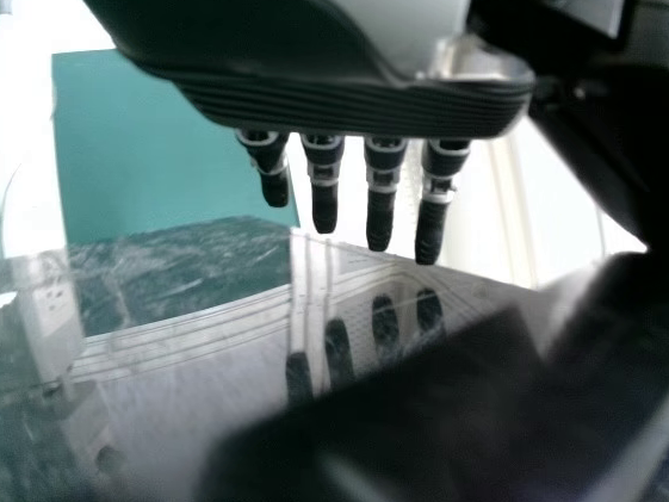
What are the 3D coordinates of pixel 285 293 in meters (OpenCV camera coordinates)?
(-0.021, 0.018, 0.200)

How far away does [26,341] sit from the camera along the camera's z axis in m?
0.158

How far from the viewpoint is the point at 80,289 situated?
219mm

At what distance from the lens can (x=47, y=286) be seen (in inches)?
8.95

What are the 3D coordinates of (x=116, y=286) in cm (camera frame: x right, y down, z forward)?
(-11.1, 1.9, 22.2)

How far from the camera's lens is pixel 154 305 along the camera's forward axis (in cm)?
19.3

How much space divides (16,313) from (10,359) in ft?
0.190

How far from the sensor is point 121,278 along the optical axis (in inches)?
9.26

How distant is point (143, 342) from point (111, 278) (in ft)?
0.316

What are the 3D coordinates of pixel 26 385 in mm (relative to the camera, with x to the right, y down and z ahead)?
(-97, 43, 125)

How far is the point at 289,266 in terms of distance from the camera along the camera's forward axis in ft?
0.775

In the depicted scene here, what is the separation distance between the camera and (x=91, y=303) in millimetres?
200

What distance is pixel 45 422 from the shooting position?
0.108 meters

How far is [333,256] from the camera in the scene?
24.7 cm
